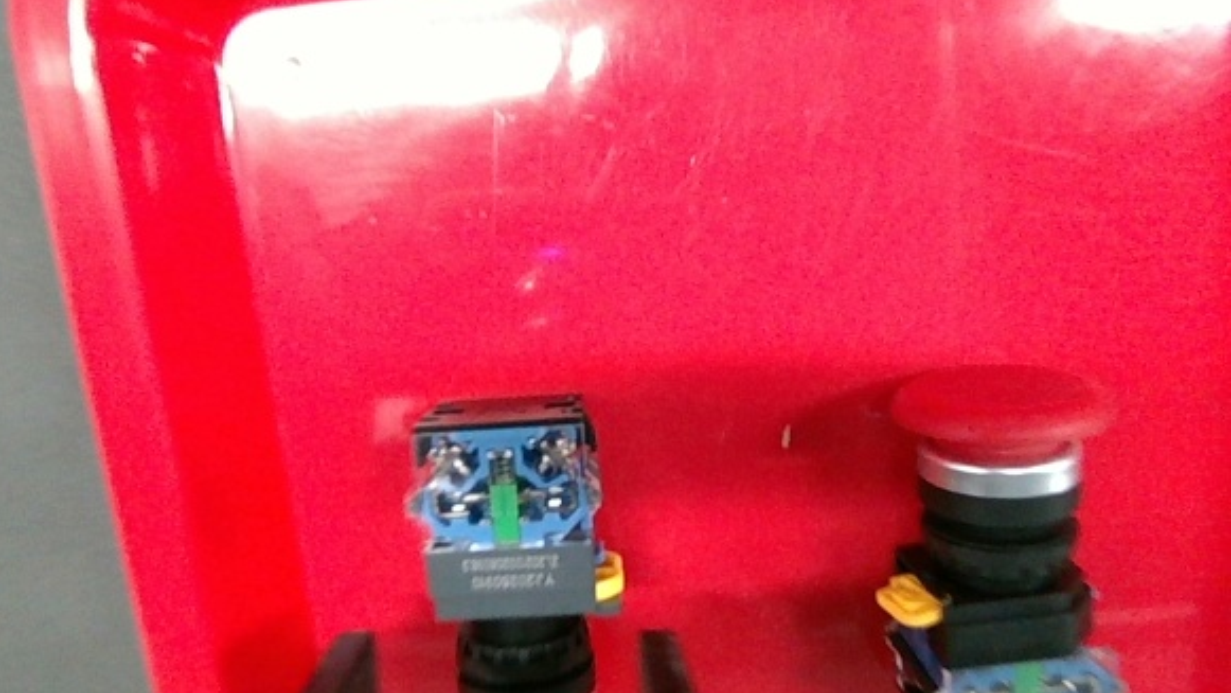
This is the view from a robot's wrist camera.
Prompt: How far off is the red-capped button located at (984, 412) from the red tray located at (710, 157)? A rough figure will do. Say it as you would aloud.
Response: three inches

Prompt: The red-capped button located at (984, 412) — real length? A rough figure will do. Say it as you would aloud.
Response: two inches

Prompt: What's the distance from my viewpoint to the red-capped button located at (984, 412)? A rough figure will do. Say it as you would aloud.
Response: six inches

Prompt: Depth reading at the red tray? A rough figure will do. Say it as you would aloud.
Response: seven inches

